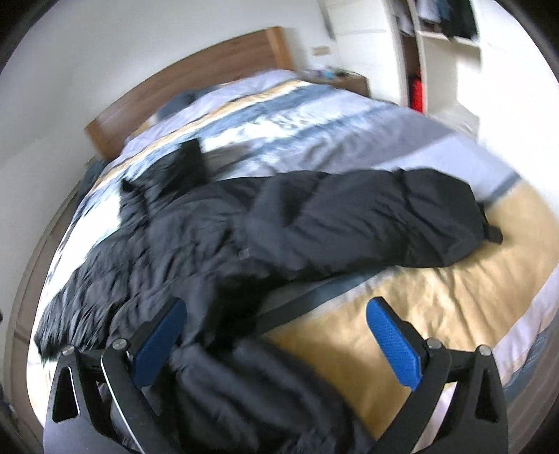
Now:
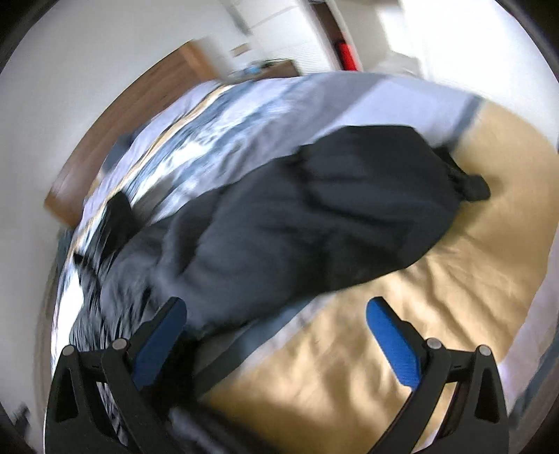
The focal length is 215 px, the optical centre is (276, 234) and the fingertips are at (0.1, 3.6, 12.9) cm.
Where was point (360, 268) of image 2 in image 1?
[421, 257]
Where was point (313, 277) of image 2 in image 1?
[398, 252]
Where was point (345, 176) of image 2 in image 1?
[428, 198]
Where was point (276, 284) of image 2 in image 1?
[378, 248]
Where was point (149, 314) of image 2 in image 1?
[229, 253]
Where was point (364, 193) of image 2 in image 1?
[436, 212]
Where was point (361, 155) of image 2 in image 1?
[438, 190]
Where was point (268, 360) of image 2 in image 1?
[339, 309]
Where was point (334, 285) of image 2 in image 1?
[407, 262]
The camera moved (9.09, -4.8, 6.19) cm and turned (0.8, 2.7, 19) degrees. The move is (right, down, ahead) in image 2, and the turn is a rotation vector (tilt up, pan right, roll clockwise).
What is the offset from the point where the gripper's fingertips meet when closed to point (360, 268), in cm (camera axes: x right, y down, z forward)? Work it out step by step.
In image 1: (421, 257)
Lens distortion: too large to triangulate
Depth by eye ≈ 13.7 cm
Right of the camera ≈ 5.7 cm
Down from the camera ≈ 2.3 cm
From the fingertips = (right, down, depth) - fingertips = (5.7, 2.3, 13.7) - (0.1, 3.6, 12.9) = (5.6, -1.3, 0.8) cm
Between the fingers? no
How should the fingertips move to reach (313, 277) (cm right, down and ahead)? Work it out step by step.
In image 1: (398, 252)
Lens distortion: too large to triangulate
Depth by eye ≈ 13.9 cm
Right of the camera = (x - centre x) × depth / focal length = (313 - 276) × 13.9 / 215 = 2.4 cm
Down from the camera = (y - centre y) × depth / focal length = (277 - 234) × 13.9 / 215 = 2.8 cm
From the fingertips = (right, down, depth) - fingertips = (2.4, 2.8, 13.9) - (0.1, 3.6, 12.9) = (2.3, -0.8, 1.0) cm
Between the fingers? maybe
